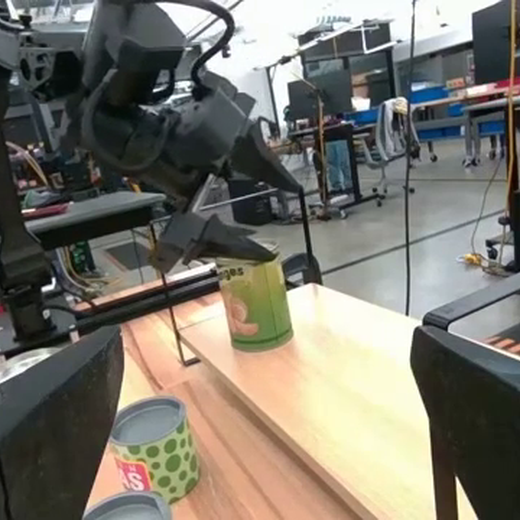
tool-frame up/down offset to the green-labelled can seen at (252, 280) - 0.123 m down
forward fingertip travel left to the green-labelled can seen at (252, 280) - 0.329 m
